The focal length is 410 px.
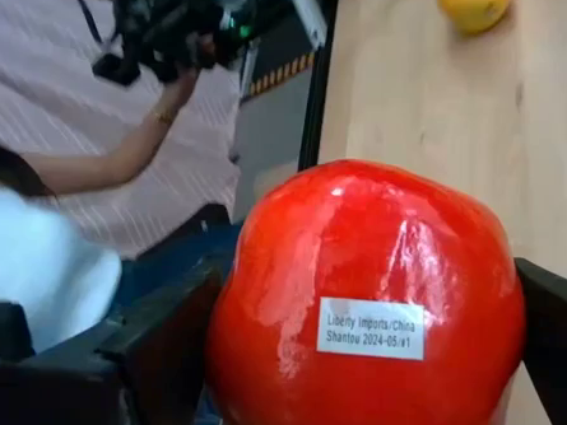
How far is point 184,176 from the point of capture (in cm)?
175.3

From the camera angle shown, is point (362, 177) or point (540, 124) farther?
point (540, 124)

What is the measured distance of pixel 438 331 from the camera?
0.237 feet

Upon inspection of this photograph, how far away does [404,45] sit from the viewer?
0.435 m

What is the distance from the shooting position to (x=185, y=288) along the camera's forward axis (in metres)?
0.088

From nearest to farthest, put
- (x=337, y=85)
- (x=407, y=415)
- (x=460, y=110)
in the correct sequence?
(x=407, y=415)
(x=460, y=110)
(x=337, y=85)

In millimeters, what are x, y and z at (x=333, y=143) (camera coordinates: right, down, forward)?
(59, -81, 480)

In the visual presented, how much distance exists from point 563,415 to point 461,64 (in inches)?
14.07

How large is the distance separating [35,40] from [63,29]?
9.6 cm

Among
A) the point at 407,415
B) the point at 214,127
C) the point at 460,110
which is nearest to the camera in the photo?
the point at 407,415

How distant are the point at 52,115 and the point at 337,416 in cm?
158.1

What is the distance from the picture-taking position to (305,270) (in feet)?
0.254

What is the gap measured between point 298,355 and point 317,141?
1.450 ft

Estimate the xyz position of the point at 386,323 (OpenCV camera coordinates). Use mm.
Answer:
(19, 20, 73)

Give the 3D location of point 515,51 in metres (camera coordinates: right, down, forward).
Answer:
(0.193, -0.135, 0.326)

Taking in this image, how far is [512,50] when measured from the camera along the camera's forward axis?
329 millimetres

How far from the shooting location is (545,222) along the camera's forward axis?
0.267 metres

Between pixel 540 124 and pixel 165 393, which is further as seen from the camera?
pixel 540 124

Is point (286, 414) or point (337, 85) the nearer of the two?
point (286, 414)

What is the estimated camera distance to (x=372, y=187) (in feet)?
0.272

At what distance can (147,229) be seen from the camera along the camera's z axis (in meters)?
1.610

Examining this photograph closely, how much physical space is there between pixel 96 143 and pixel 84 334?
1.549 m

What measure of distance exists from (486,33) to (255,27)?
45.6cm
